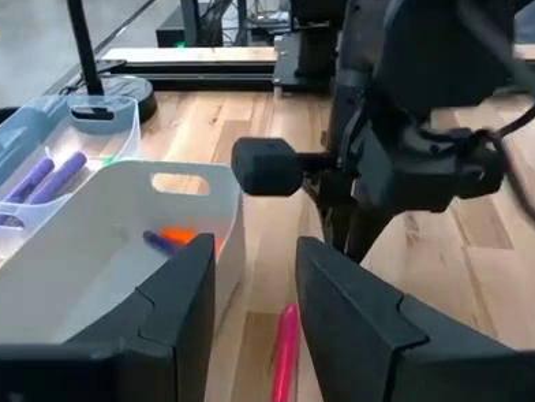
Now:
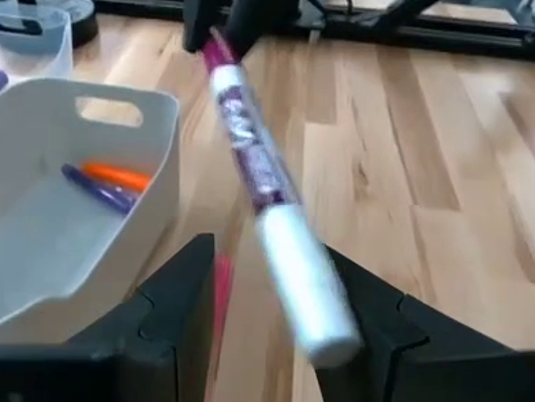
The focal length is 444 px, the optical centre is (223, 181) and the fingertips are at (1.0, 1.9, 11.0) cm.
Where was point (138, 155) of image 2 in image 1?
[209, 219]
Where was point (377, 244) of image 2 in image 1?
[432, 284]
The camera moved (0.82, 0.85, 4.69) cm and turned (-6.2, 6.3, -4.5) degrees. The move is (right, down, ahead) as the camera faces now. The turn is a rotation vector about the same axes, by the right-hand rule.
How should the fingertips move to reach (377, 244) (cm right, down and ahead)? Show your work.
Match in image 1: (432, 284)
Lens distortion: small, but the shift is too small to rely on once the turn is undone
Depth ≈ 33.5 cm
Right of the camera = (x - centre x) × depth / focal length = (377 - 223) × 33.5 / 444 = 11.6 cm
Down from the camera = (y - centre y) × depth / focal length = (244 - 181) × 33.5 / 444 = 4.8 cm
Offset = (right, down, depth) - fingertips = (11.6, 4.8, 33.5) - (1.0, 1.9, 11.0) = (10.6, 2.9, 22.5) cm
Between the fingers? no
